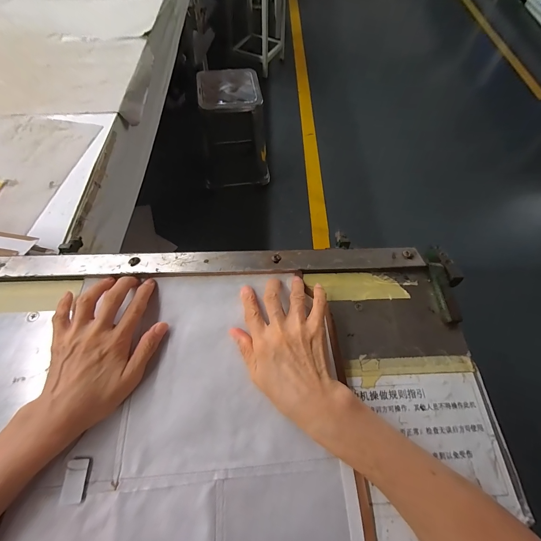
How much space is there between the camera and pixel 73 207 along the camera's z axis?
0.523 meters

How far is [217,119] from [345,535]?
5.395 ft

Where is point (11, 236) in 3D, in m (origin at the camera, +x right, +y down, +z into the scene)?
(-0.463, -0.060, 0.474)

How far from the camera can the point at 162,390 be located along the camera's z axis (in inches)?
11.12

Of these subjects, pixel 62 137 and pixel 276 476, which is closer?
pixel 276 476

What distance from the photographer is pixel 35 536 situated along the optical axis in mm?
236

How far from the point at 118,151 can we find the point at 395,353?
0.750 metres

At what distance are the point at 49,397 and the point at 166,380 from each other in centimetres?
10.0

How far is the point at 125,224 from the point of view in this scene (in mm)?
695

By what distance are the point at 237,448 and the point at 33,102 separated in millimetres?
942

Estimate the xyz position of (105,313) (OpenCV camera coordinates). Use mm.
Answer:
(-173, 45, 277)

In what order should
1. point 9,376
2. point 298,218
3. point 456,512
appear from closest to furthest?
point 456,512 < point 9,376 < point 298,218

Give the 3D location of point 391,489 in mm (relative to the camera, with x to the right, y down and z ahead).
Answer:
(99, 179, 217)

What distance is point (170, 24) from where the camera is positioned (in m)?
1.058

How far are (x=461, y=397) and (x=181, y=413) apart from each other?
11.94 inches

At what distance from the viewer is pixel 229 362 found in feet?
0.965

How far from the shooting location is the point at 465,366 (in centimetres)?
30.5

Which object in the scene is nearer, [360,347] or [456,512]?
[456,512]

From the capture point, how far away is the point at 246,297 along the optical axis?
0.318 m

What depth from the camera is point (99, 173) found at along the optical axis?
23.18 inches

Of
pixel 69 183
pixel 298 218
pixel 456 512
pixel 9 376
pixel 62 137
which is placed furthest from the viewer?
pixel 298 218

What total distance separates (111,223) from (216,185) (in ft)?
3.347

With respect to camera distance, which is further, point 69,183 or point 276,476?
point 69,183
